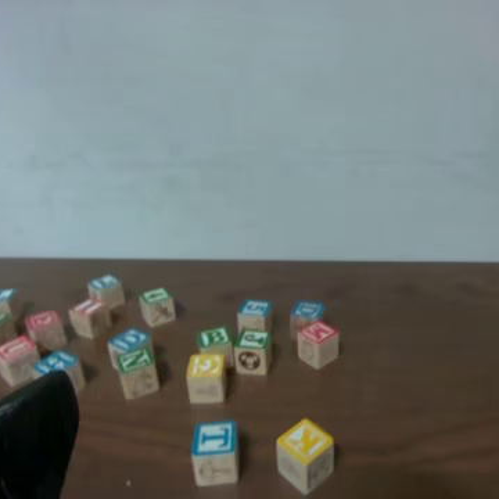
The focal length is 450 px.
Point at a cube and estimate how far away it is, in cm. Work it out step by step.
Pixel: (215, 435)
Endpoints: (191, 453), (237, 453)
Apparent size = 237 - 191 = 46 px
True size ≈ 3.1 cm
Distance from the camera = focal length · true size / apparent size = 450 · 3.1 / 46 = 30.3 cm
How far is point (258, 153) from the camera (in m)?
0.598
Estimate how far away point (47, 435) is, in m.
0.081
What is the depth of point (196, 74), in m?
0.564
